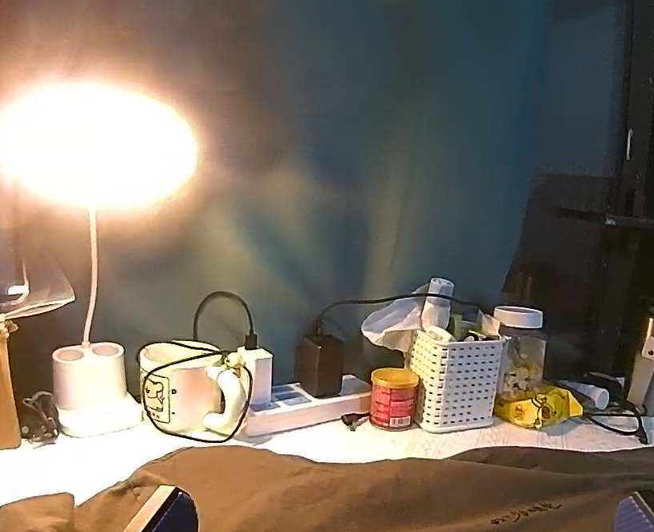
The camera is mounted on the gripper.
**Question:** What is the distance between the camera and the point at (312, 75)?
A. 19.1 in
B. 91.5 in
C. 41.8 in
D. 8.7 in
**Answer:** A

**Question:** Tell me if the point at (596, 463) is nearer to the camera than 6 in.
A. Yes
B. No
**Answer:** B

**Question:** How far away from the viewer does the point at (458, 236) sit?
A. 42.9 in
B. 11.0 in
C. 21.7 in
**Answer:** C

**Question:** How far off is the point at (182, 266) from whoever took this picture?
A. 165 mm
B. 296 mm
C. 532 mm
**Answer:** C

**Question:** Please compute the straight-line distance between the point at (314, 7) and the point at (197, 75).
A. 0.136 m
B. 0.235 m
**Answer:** A

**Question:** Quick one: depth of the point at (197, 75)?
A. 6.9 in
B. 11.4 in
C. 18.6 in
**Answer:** C

